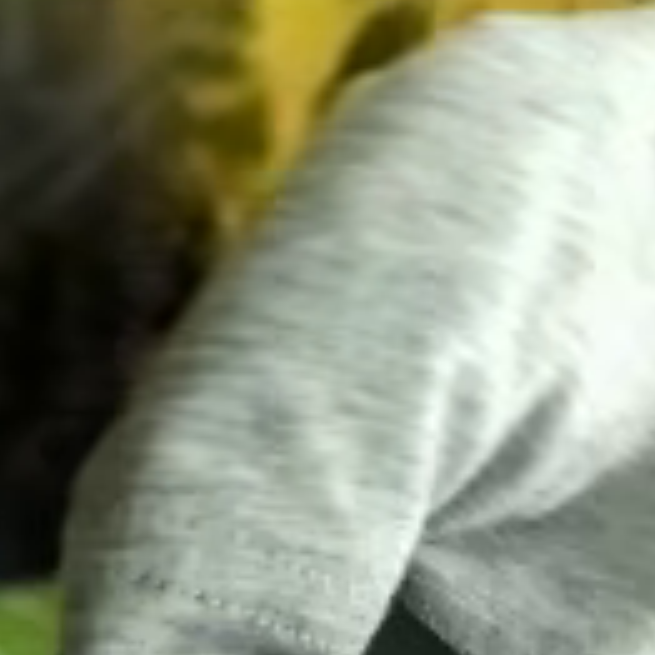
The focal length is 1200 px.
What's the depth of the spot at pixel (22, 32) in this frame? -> about 147 millimeters
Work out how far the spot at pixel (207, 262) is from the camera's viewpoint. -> about 184 millimeters
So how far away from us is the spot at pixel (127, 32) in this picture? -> about 158 millimeters
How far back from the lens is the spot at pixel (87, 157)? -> about 160 millimeters
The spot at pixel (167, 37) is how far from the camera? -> about 163 millimeters
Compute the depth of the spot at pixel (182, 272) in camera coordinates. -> about 181 millimeters
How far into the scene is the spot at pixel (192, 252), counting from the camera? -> about 181 millimeters
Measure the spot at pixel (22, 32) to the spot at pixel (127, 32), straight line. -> about 16 millimeters
